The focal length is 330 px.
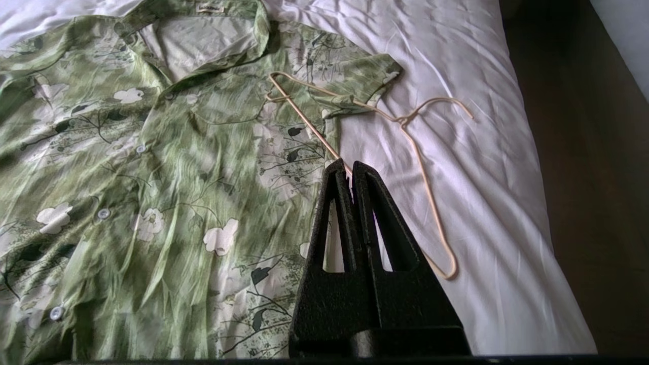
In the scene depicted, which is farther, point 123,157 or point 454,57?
point 454,57

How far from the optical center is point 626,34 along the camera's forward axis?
119.6cm

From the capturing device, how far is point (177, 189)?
1.349 ft

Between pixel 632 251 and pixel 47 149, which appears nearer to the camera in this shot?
pixel 47 149

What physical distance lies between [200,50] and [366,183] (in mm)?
568

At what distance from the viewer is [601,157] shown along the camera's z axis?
1.218m

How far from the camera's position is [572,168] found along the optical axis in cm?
119.2

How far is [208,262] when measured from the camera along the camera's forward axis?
1.168ft

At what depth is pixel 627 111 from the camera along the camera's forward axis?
1179mm

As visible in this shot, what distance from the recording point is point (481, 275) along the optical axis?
354 mm

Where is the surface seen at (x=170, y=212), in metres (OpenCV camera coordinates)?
(-0.190, 0.034, 0.393)

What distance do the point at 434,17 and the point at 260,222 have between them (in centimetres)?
54.8

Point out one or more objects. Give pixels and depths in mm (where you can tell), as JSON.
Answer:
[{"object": "shirt", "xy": [152, 193], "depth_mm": 406}, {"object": "hanger", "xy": [423, 177]}]

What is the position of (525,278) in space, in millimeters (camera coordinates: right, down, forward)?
(217, 104, 356)

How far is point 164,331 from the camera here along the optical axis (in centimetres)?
32.3

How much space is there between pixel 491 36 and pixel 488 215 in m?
0.419

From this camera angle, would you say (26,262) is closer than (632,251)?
Yes

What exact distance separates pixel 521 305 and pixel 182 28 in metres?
0.685
